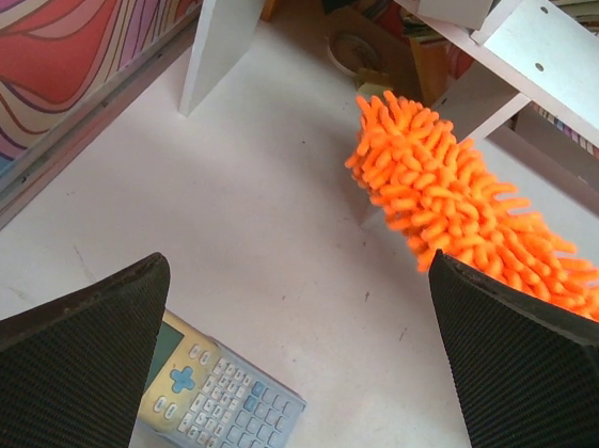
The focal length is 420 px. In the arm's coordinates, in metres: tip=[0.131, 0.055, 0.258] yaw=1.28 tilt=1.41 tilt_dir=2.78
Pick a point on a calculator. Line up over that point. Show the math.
Calculator: at (209, 401)
Spot straight below the gripper: (186, 368)
Offset right in the picture ~ 0.021 m
Offset up in the picture ~ -0.024 m
Picture right, in the arm's axes = (cos(yaw), sin(yaw)) = (cos(1.28), sin(1.28)) = (0.287, 0.958)
Picture up, in the arm's axes = (-sin(yaw), cos(yaw)) = (-0.958, 0.287)
Move = offset right * picture right + offset up * picture up = 0.021 * (0.287, 0.958) + (-0.024) * (-0.958, 0.287) = (0.029, 0.013) m
New position = tip + move = (0.131, 0.055) + (0.029, 0.013) = (0.160, 0.068) m
Length of the move = sqrt(0.029**2 + 0.013**2) = 0.032 m
Already lined up (within 0.02 m)? 0.032 >= 0.02, so no
